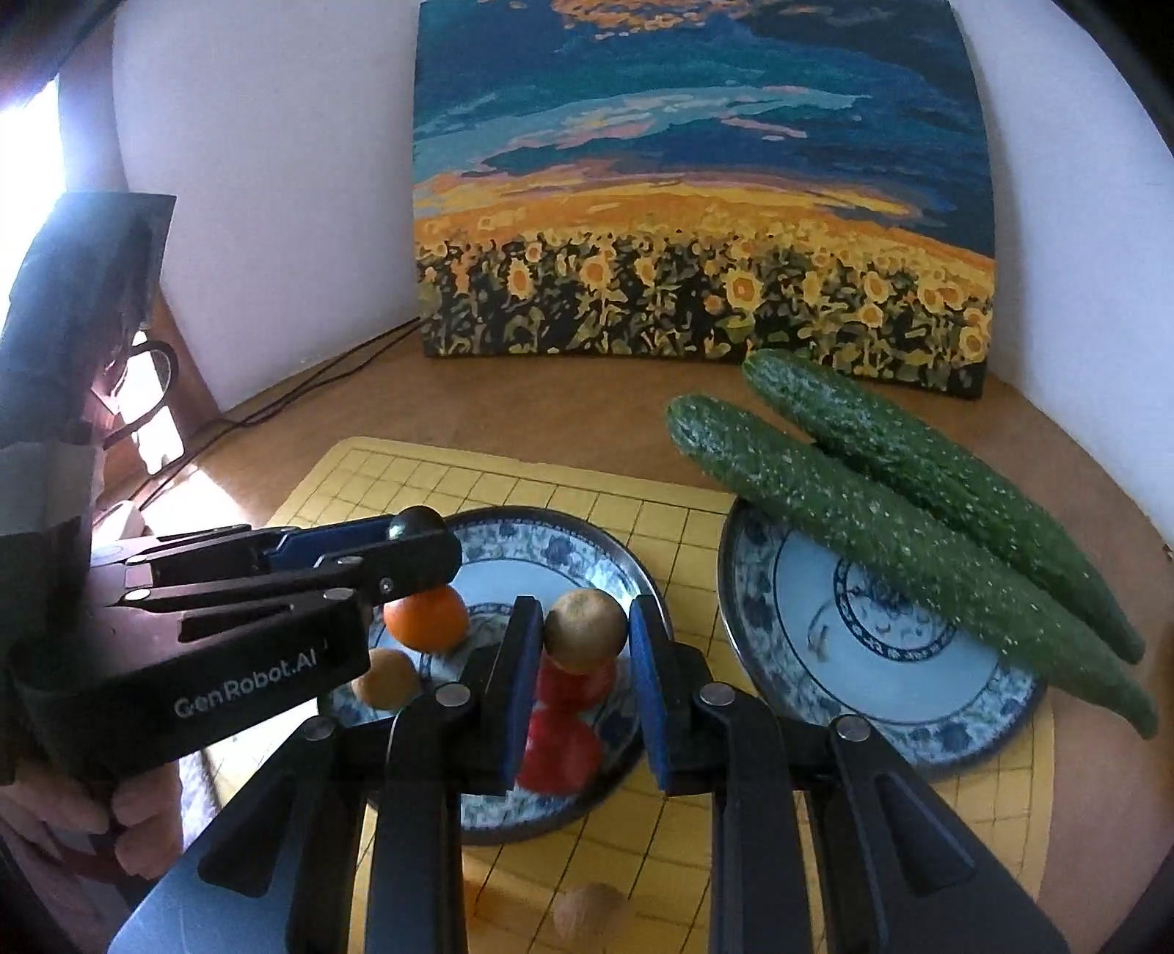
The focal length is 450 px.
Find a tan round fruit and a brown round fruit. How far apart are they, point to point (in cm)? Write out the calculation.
Tan round fruit: at (389, 684), depth ≈ 14.6 cm
Brown round fruit: at (585, 630), depth ≈ 11.5 cm
Gap across the image ≈ 8.2 cm
Depth gap = 14.6 - 11.5 = 3.1 cm
Distance = √(gap across the image² + depth gap²) = √(8.2² + 3.1²) = 8.8 cm
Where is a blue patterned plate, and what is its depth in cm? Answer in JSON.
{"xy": [825, 641], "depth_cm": 15.6}
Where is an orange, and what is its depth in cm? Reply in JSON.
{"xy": [430, 621], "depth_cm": 15.9}
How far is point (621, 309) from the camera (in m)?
0.322
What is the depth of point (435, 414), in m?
0.319
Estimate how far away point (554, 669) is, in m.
0.136
